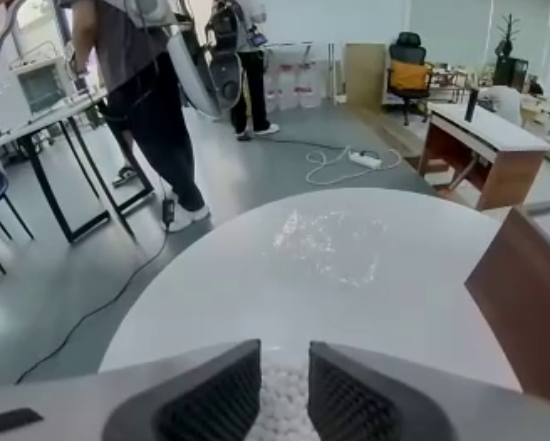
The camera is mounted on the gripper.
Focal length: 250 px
- Can you tell how far the round white tabletop at (426, 287) is from the camera?
(A) 0.2 metres
(B) 0.5 metres
(C) 1.0 metres
(D) 2.3 metres
- A
- Estimate how far from the lens the spot at (133, 180) is.
(A) 0.4 metres
(B) 0.7 metres
(C) 2.0 metres
(D) 1.2 metres
- C
- Compute the norm of the vector from the spot at (280, 243) to the spot at (376, 62).
(A) 4.0 metres
(B) 1.9 metres
- A
